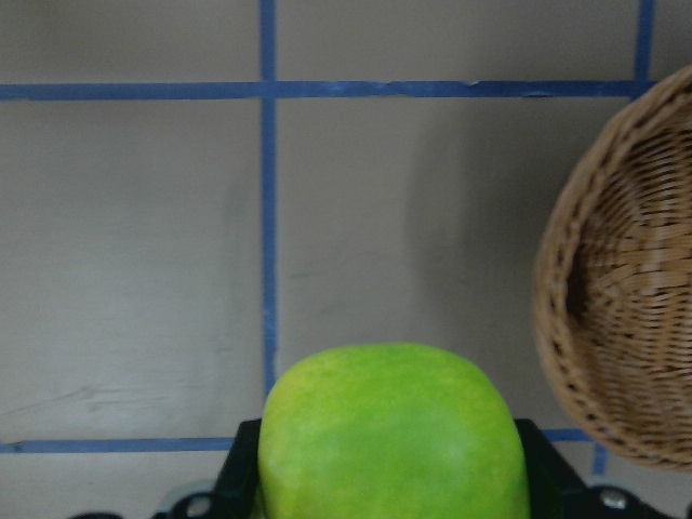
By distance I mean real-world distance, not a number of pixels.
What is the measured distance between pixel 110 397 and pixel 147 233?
0.389 ft

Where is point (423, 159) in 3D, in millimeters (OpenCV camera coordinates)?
(48, -64, 320)

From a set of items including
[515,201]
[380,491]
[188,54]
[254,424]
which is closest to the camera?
[380,491]

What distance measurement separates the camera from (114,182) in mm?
318

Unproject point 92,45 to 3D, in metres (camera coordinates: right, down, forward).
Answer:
(-0.155, -0.129, 0.303)

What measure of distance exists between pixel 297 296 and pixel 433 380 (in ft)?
0.670

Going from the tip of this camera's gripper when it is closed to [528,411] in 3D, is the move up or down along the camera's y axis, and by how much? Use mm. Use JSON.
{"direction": "down", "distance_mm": 50}

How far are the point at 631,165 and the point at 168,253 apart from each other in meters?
0.299

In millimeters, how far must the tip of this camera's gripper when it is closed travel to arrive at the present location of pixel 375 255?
182

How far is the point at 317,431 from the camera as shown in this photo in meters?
0.130

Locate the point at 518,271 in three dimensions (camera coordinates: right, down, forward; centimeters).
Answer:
(11.4, 0.8, 33.6)

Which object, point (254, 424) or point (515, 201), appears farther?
point (515, 201)

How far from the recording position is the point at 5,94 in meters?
0.307

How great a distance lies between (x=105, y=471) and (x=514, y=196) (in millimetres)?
340

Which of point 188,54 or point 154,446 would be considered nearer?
point 188,54

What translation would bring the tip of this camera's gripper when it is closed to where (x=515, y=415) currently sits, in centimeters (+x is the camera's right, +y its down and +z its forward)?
(10.7, 5.3, 19.7)

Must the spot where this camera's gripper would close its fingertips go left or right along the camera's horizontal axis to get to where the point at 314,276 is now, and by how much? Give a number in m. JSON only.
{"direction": "left", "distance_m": 0.034}

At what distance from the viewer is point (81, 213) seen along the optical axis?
1.055 ft

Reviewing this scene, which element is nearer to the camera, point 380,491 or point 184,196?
point 380,491

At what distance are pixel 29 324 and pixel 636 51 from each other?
429 millimetres

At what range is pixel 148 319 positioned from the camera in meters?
0.336

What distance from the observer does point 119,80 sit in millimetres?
307

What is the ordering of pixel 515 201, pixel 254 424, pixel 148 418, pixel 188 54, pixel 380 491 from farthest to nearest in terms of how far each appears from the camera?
1. pixel 148 418
2. pixel 515 201
3. pixel 188 54
4. pixel 254 424
5. pixel 380 491

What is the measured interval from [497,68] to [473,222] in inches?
3.79

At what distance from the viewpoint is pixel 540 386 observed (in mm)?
352

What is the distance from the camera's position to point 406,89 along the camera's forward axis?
1.025 ft

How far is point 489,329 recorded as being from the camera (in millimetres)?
344
